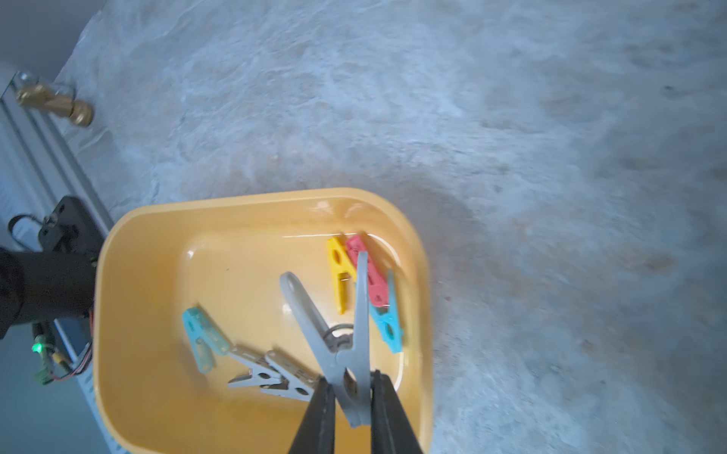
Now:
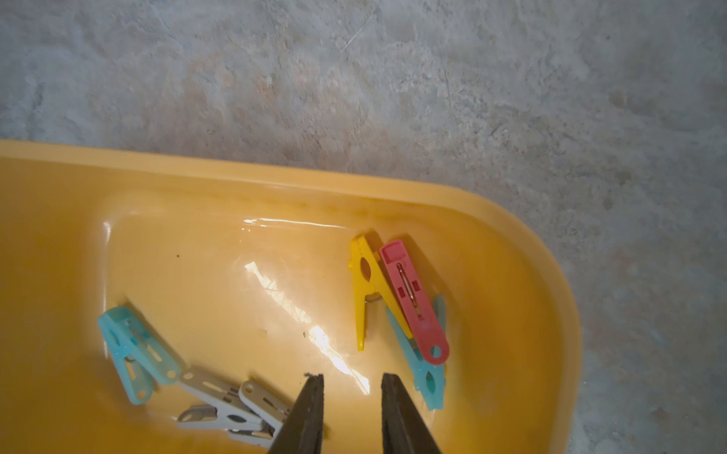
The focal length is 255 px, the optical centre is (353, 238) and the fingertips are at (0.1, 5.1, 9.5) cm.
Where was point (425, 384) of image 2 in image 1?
[386, 333]
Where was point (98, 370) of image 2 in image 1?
[181, 353]
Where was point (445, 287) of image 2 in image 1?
[393, 263]
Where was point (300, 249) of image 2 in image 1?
[298, 252]
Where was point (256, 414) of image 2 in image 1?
[277, 371]
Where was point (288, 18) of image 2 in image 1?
[284, 122]
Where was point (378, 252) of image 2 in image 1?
[345, 244]
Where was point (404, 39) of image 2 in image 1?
[349, 118]
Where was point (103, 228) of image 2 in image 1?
[186, 257]
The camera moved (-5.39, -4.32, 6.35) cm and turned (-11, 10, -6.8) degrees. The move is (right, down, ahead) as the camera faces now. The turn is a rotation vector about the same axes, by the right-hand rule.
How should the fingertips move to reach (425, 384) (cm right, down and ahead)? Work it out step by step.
Same point in image 1: (386, 333)
Lens distortion: small
With the camera's turn undone = (386, 333) rotated by (11, -10, 6.8) degrees = (333, 281)
Parallax in y = 281 - 384 = -103 px
Pixels from centre = 281 - 238 = 43 px
Depth = (focal length × move down - pixels from centre × move ahead) / parallax = (255 × (-4.32) - 43 × 6.35) / (-103) = (-1101.6 - 273.05) / (-103) = -1374.65 / (-103) = 13.3 cm
Right of the camera ≈ 3.7 cm
Down from the camera ≈ 7.1 cm
Offset = (right, down, depth) - fingertips = (3.7, 7.1, 13.3) - (0.1, 5.1, 9.5) = (3.6, 2.0, 3.8) cm
Between the fingers? no
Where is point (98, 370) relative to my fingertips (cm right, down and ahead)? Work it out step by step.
Same point in image 1: (181, 353)
Lens distortion: small
With the camera's turn undone = (181, 353) rotated by (11, -10, 6.8) degrees = (110, 286)
Parallax in y = 286 - 370 = -84 px
Pixels from centre = 286 - 238 = 48 px
Depth = (focal length × move down - pixels from centre × move ahead) / parallax = (255 × (-4.32) - 48 × 6.35) / (-84) = (-1101.6 - 304.8) / (-84) = -1406.4 / (-84) = 16.7 cm
Right of the camera ≈ -16.8 cm
Down from the camera ≈ 8.1 cm
Offset = (right, down, depth) - fingertips = (-16.8, 8.1, 16.7) - (0.1, 5.1, 9.5) = (-16.9, 3.0, 7.2) cm
Between the fingers? no
